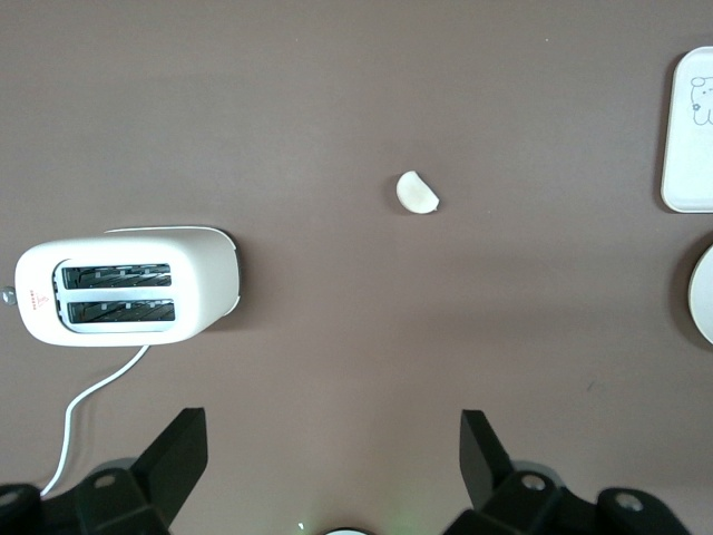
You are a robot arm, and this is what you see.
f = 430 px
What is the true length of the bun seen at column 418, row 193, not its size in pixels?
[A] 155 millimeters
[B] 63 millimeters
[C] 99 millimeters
[B]
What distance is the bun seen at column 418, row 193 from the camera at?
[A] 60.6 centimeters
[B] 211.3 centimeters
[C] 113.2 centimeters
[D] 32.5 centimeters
[A]
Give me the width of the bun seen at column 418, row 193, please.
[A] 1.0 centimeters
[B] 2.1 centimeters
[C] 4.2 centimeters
[C]
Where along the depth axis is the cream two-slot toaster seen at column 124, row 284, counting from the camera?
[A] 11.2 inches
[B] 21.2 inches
[B]
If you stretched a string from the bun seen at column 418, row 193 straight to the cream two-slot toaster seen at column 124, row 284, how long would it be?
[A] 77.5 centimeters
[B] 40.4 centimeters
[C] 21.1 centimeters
[B]
